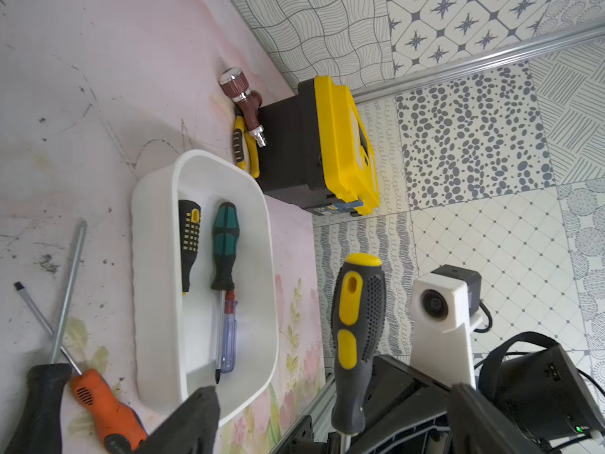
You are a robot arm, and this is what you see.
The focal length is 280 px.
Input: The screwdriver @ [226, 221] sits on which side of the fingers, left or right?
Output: left
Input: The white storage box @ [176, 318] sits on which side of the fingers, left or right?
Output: left
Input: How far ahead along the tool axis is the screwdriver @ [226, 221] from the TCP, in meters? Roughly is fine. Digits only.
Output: 0.27
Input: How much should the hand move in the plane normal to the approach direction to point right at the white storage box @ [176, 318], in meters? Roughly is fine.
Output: 0.13 left, 0.06 down
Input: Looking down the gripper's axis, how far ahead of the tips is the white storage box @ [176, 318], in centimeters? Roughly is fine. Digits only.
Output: 11
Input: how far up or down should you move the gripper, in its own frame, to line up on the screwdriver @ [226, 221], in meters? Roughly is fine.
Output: 0.05 down
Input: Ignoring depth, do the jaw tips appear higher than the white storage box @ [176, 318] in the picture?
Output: no
